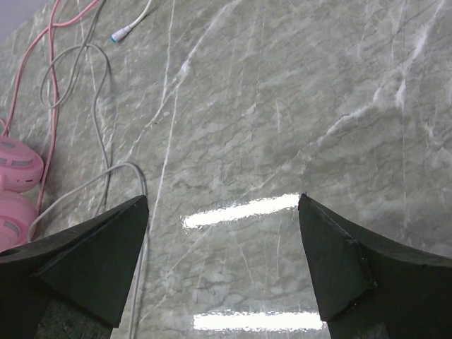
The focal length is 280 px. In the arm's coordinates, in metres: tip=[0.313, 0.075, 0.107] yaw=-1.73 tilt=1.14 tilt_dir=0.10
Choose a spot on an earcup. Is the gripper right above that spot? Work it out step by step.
Earcup: pixel (18, 212)
Where the gripper would land: (284, 210)
Offset right in the image ≈ -0.348 m
Offset up in the image ≈ 0.002 m
Image right, in the arm's axes = (cos(yaw), sin(yaw)) = (cos(-1.73), sin(-1.73)) = (-0.159, -0.987)
Image up, in the arm's axes = (-sin(yaw), cos(yaw)) = (0.987, -0.159)
Move = offset right × image right + offset up × image up = -0.348 × (-0.159, -0.987) + 0.002 × (0.987, -0.159) = (0.057, 0.343) m
Target = tip + move = (0.313, 0.075) + (0.057, 0.343) = (0.370, 0.418) m
Distance to move = √(0.057² + 0.343²) = 0.348 m
Lined up (within 0.02 m)? 0.348 ≥ 0.02, so no
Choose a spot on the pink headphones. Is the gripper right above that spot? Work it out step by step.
Pink headphones: pixel (21, 164)
Where the gripper would land: (284, 210)
Offset right in the image ≈ -0.351 m
Offset up in the image ≈ 0.066 m
Image right, in the arm's axes = (cos(yaw), sin(yaw)) = (cos(-1.73), sin(-1.73)) = (-0.159, -0.987)
Image up, in the arm's axes = (-sin(yaw), cos(yaw)) = (0.987, -0.159)
Move = offset right × image right + offset up × image up = -0.351 × (-0.159, -0.987) + 0.066 × (0.987, -0.159) = (0.121, 0.336) m
Target = tip + move = (0.313, 0.075) + (0.121, 0.336) = (0.434, 0.411) m
Distance to move = √(0.121² + 0.336²) = 0.357 m
Lined up (within 0.02 m)? 0.357 ≥ 0.02, so no
